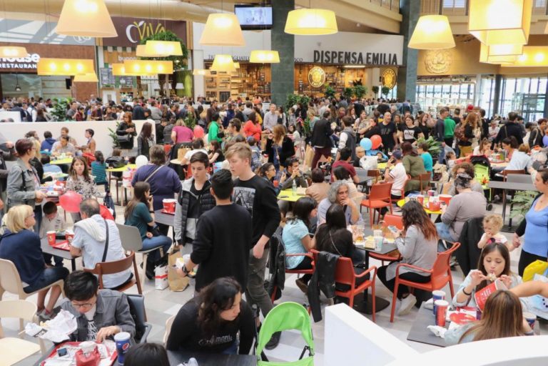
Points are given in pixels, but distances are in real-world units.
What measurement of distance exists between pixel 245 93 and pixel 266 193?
18.3 m

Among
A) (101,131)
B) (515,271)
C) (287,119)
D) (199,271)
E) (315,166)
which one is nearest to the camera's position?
(199,271)

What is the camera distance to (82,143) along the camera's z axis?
11.9 meters

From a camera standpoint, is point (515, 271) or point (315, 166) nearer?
point (515, 271)

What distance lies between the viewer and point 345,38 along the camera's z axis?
21.6 metres

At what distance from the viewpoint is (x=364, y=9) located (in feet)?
63.1

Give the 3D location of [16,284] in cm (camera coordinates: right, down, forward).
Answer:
(-224, 88, 428)

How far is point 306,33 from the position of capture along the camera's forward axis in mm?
6641

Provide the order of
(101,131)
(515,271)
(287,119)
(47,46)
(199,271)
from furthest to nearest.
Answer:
(47,46) → (287,119) → (101,131) → (515,271) → (199,271)

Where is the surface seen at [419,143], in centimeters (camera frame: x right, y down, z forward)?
(275, -75, 929)

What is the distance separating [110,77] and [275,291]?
1875 cm

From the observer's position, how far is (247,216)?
3.60m

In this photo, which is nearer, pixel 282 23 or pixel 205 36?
pixel 205 36

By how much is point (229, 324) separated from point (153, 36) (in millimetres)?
13248

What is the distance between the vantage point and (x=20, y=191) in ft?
19.2

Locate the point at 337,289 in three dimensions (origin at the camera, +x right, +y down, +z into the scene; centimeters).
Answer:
(59, 99, 459)

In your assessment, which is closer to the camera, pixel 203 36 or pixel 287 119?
pixel 203 36

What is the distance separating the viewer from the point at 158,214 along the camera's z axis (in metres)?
5.92

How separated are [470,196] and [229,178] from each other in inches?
120

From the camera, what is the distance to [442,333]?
122 inches

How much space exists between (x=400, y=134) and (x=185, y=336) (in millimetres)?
9069

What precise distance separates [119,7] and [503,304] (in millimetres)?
12081

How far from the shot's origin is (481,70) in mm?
24328
